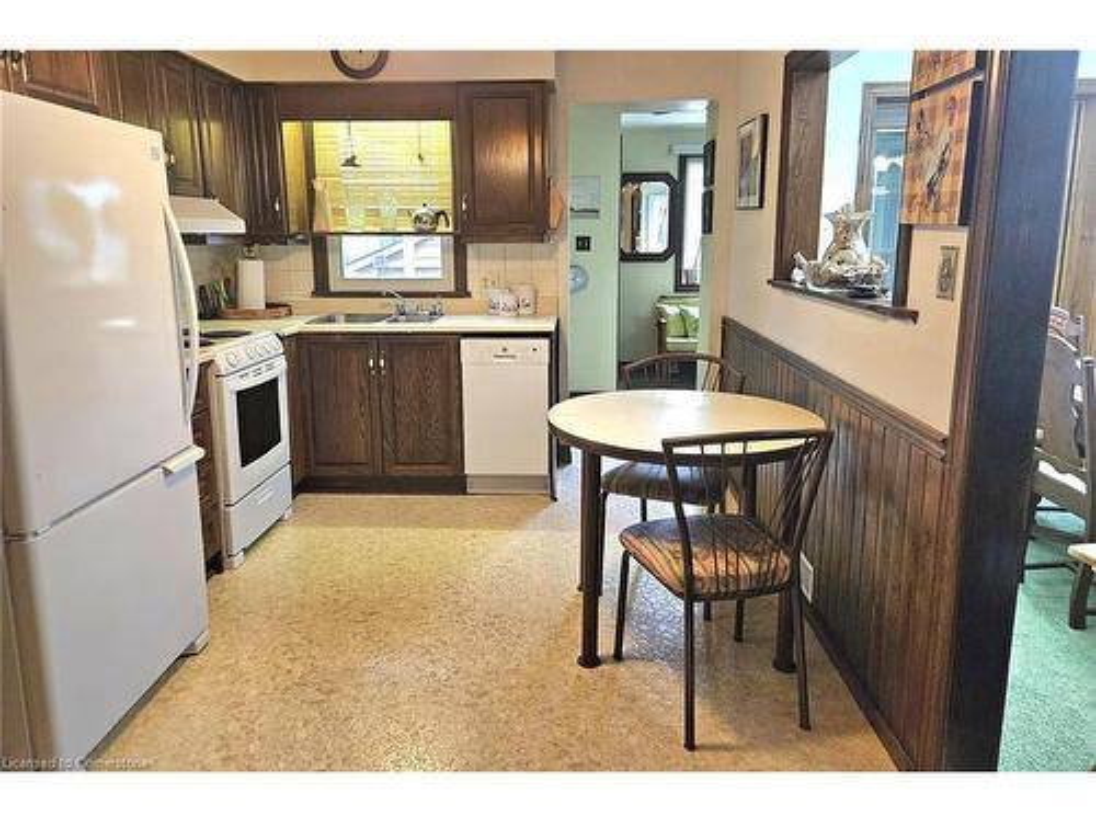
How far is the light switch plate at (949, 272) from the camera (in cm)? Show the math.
Edge pixels: (950, 245), (944, 300)
True size ≈ 12.8 cm
Size in the image = √((950 − 944)² + (300 − 245)²) = 55 px
Focal length ≈ 800 px
Depth = focal length × true size / size in the image = 800 × 12.8 / 55 = 186.2 cm
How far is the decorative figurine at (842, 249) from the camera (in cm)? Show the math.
Edge pixels: (791, 271), (886, 270)
True size ≈ 33.1 cm
Size in the image = √((886 − 791)² + (271 − 270)²) = 95 px
Depth = focal length × true size / size in the image = 800 × 33.1 / 95 = 278.7 cm
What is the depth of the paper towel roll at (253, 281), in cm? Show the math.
Edge pixels: (251, 258), (251, 310)
True size ≈ 28.8 cm
Size in the image = 310 − 258 = 52 px
Depth = focal length × true size / size in the image = 800 × 28.8 / 52 = 443.1 cm
